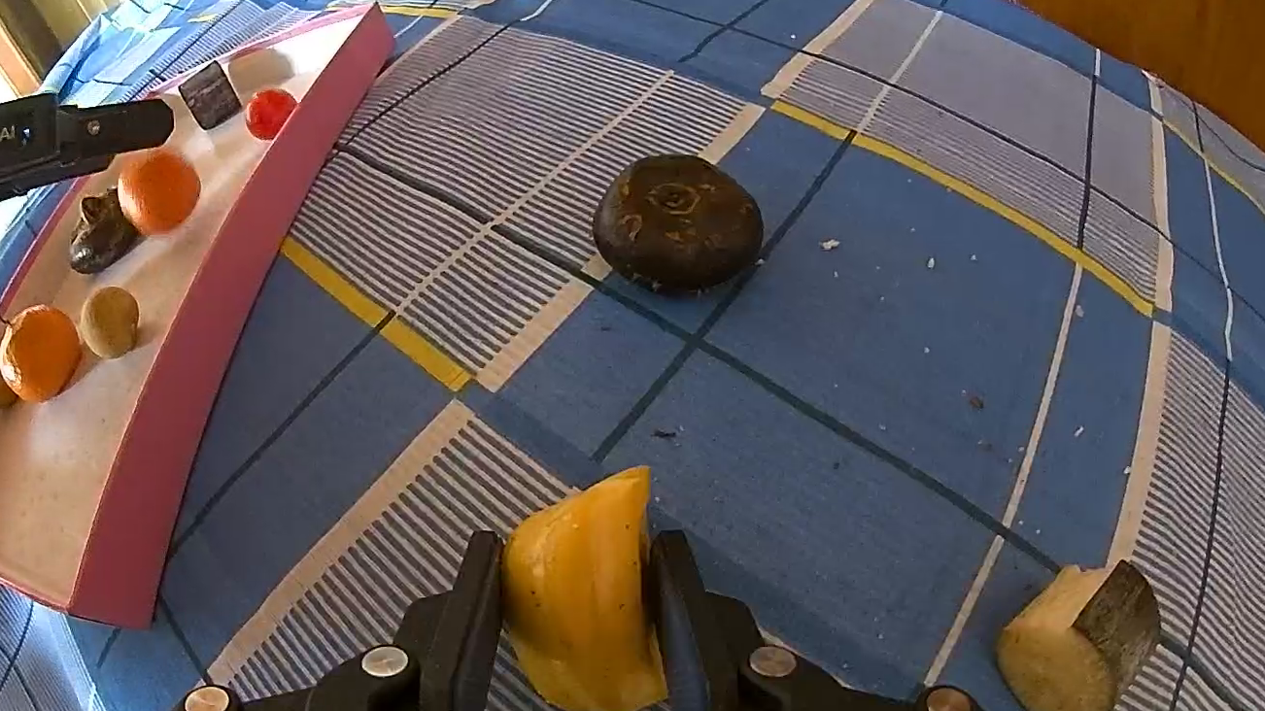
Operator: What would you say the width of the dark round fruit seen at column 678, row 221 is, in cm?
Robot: Approximately 4.3cm.
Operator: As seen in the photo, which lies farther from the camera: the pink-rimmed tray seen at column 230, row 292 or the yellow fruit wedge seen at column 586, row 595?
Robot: My answer is the pink-rimmed tray.
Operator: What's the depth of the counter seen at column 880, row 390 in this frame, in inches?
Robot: The counter seen at column 880, row 390 sits about 5.5in away.
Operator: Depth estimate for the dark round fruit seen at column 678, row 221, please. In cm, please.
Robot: Looks like 14.9cm.
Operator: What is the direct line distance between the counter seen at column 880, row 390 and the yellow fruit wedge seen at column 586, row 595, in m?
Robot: 0.093m or so.
